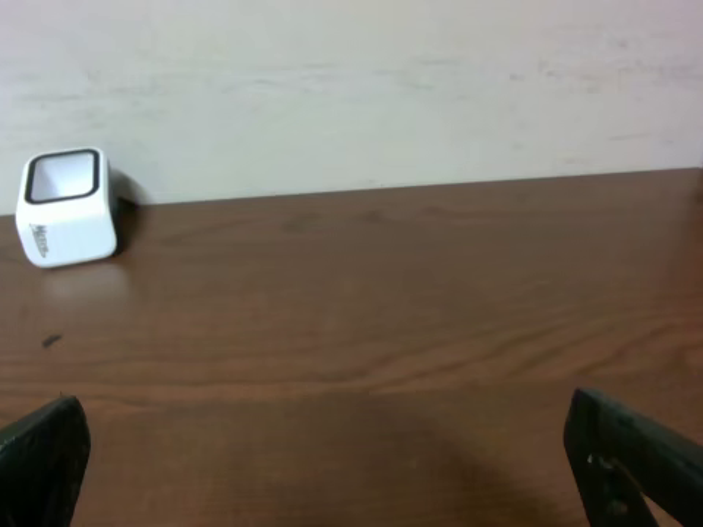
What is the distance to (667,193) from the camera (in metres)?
0.586

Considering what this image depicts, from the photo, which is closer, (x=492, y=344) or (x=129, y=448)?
(x=129, y=448)

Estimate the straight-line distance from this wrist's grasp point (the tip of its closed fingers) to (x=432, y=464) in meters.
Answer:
0.200

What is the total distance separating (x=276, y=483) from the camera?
0.261m

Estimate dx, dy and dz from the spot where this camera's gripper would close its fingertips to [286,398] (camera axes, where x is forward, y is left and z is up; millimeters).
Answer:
(220, 37, -56)

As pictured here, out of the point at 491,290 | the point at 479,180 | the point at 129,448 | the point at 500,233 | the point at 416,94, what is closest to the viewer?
the point at 129,448

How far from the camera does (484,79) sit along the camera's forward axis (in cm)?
55.8

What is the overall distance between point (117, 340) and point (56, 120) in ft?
1.042

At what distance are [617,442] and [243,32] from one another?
528mm

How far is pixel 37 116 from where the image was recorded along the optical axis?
1.701 feet

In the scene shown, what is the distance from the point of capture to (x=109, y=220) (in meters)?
0.452

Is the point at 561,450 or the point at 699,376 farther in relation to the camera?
the point at 699,376

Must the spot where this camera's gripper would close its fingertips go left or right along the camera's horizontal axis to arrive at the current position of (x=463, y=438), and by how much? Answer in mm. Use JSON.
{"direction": "right", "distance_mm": 73}

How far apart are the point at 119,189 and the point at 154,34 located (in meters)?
0.192

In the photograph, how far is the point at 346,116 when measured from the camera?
0.560 m

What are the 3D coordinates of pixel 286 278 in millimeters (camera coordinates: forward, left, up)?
(437, 61, -14)

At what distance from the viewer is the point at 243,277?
440 millimetres

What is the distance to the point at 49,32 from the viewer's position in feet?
1.570

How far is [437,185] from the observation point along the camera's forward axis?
61.8 cm

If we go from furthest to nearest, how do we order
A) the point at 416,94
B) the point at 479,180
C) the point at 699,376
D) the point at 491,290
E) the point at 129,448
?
1. the point at 479,180
2. the point at 416,94
3. the point at 491,290
4. the point at 699,376
5. the point at 129,448

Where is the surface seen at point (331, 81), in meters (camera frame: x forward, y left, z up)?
(0.538, 0.023, 0.207)

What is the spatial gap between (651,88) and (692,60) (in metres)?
0.048

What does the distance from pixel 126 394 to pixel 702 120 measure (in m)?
0.717

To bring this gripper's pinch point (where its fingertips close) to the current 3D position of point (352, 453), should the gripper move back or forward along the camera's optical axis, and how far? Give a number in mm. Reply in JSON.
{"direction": "forward", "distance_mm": 183}

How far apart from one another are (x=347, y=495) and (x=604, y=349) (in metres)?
0.218

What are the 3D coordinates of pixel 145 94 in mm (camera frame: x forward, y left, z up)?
(521, 234, 192)
